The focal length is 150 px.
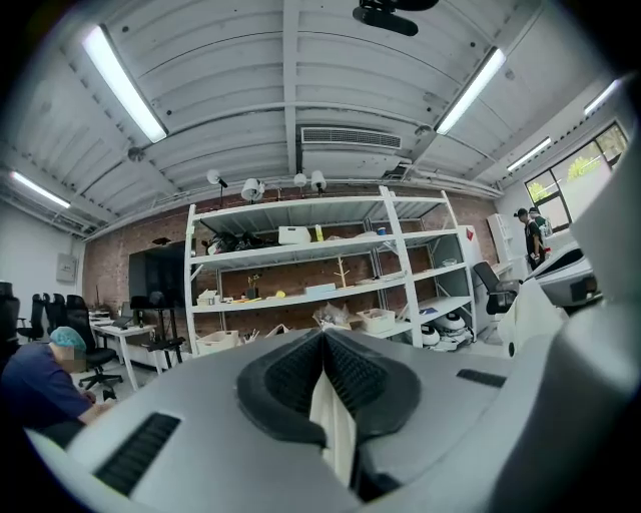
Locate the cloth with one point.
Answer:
(335, 427)

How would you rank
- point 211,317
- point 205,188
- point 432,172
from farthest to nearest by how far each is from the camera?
point 432,172
point 205,188
point 211,317

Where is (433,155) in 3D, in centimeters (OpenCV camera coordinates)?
(195.1, -175.2, 199.7)

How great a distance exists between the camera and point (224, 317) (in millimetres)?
1549

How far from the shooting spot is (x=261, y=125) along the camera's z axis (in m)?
1.321

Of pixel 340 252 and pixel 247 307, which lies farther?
pixel 340 252

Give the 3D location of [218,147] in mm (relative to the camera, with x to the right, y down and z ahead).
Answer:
(-1274, -1347, 1427)

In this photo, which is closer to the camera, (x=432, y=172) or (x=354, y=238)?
(x=354, y=238)

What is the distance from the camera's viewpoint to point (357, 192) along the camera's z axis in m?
2.170

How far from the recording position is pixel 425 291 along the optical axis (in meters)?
1.971

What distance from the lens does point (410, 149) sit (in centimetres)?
190.6

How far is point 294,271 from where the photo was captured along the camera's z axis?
5.957 ft

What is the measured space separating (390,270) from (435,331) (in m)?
0.953

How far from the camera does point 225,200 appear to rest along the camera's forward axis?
1.889m

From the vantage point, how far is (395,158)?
1712 millimetres

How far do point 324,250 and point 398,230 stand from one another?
75.3 cm

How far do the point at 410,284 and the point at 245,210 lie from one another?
1.623 meters

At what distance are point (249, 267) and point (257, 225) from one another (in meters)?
0.496
